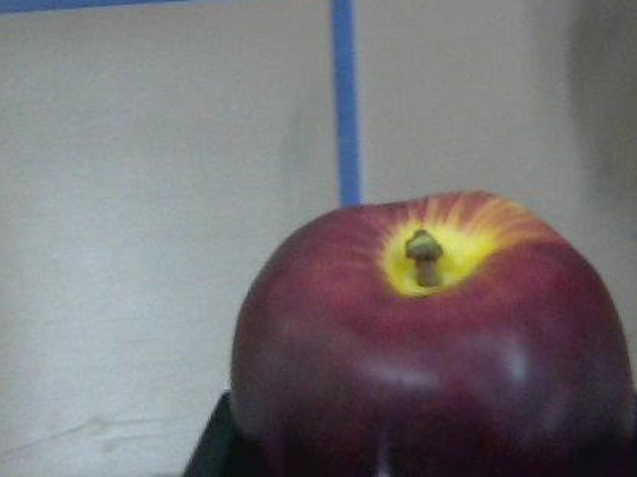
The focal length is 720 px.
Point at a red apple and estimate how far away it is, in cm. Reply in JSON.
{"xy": [431, 379], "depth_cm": 10.9}
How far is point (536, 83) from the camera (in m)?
0.308
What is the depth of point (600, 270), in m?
0.323
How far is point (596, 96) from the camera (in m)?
0.309
